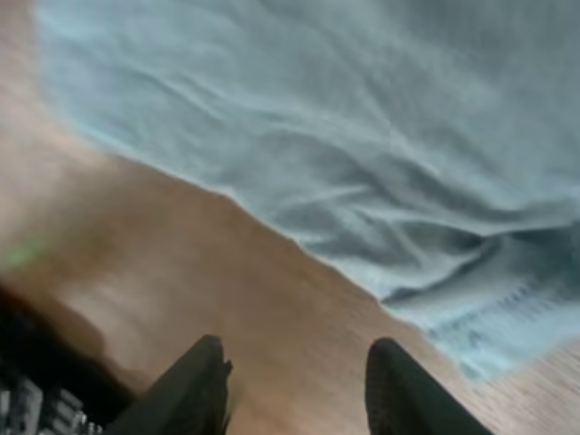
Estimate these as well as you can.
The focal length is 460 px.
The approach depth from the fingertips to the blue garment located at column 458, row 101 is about 0.05m.
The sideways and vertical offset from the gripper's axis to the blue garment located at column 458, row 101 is 0.05m to the right and 0.04m up.
